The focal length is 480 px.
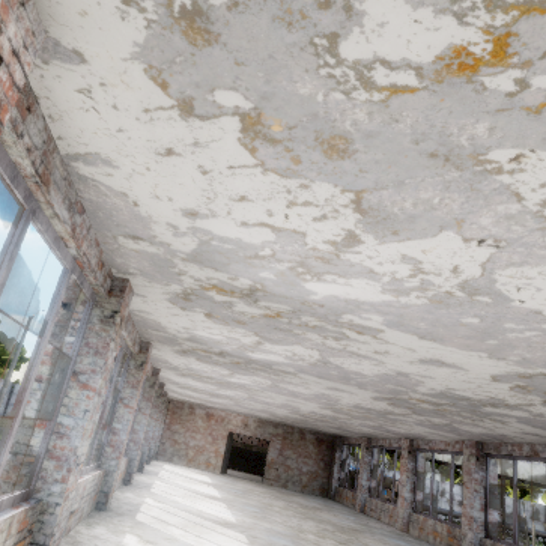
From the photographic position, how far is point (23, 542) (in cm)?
455

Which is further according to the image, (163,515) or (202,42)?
(163,515)

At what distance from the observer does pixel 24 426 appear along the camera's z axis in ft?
16.6

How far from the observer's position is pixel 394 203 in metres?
3.07

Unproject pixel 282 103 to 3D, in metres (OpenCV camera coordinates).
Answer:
(0.03, -0.84, 2.33)

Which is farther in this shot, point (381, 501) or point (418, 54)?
point (381, 501)

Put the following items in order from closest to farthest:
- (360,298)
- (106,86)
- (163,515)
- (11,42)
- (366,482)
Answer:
1. (11,42)
2. (106,86)
3. (360,298)
4. (163,515)
5. (366,482)

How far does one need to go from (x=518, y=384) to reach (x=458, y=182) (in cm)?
539

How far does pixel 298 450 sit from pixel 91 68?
27.9 meters

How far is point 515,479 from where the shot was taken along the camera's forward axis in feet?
45.2

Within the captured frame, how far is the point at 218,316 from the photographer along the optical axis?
6.71 m

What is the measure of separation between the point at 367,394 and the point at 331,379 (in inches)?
54.6

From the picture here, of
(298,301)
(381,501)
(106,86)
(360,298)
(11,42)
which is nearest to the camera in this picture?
(11,42)

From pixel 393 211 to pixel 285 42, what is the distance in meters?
1.49

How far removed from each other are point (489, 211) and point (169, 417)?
26.5 meters

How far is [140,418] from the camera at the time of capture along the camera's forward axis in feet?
44.9

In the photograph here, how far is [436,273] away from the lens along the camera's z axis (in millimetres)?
3981

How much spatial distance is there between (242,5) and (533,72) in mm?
1171

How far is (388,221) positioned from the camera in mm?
3306

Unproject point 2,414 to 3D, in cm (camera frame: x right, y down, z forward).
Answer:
(-2449, 1264, 4188)

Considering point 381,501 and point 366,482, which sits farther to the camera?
point 366,482

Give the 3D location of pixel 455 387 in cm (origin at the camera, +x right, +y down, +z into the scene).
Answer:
(289, 181, 823)

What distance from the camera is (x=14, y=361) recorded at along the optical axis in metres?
37.3
